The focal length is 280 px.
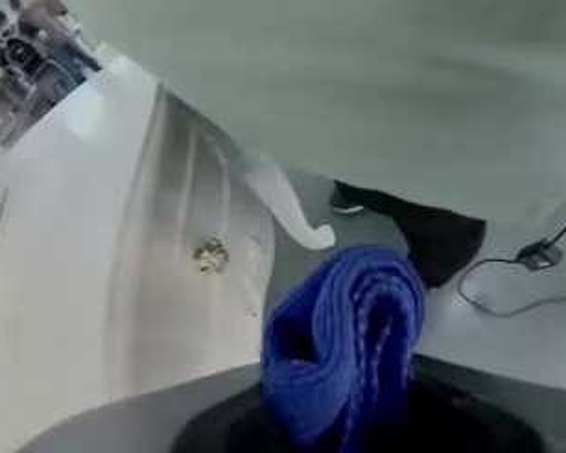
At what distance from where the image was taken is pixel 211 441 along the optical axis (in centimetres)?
5.8

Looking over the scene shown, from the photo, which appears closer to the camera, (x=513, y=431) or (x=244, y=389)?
(x=513, y=431)

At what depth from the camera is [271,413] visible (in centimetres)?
7.7

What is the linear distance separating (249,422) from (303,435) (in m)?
0.018

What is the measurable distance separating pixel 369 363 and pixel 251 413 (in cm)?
3.8

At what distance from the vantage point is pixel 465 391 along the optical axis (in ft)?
0.202

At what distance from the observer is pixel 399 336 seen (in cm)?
8.1

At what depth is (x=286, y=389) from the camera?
77 mm

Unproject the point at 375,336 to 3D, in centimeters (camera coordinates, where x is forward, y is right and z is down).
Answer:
(8.3, 2.8, 3.6)

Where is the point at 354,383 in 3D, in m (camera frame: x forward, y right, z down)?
(0.075, 0.020, 0.047)

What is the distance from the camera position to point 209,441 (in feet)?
0.192

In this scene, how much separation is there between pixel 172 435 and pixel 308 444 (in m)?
0.042

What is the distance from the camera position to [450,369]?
0.245ft

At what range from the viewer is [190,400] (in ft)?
0.248

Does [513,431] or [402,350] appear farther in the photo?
[402,350]

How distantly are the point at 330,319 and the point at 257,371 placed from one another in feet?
0.109

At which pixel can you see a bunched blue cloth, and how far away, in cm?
(345, 343), 7.7 cm

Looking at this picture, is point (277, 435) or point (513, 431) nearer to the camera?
point (513, 431)
